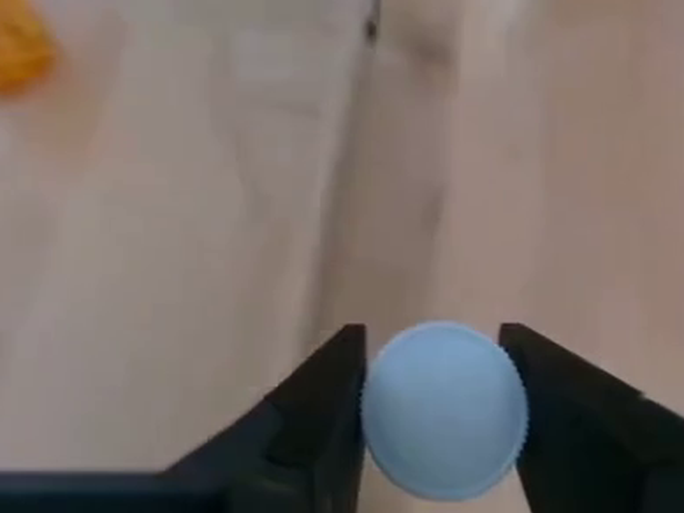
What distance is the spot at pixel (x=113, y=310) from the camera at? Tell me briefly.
Close to 198 mm.
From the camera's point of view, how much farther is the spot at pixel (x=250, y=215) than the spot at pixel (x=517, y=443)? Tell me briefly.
126 mm, approximately.
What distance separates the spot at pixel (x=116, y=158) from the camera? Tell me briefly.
219 mm, roughly.
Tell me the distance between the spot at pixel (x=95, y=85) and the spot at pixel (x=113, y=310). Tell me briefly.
Estimated: 95 mm.
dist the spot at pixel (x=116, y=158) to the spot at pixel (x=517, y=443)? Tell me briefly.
Close to 186 mm.
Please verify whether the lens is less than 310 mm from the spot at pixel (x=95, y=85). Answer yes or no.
Yes
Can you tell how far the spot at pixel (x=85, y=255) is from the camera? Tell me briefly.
Roughly 205 mm.
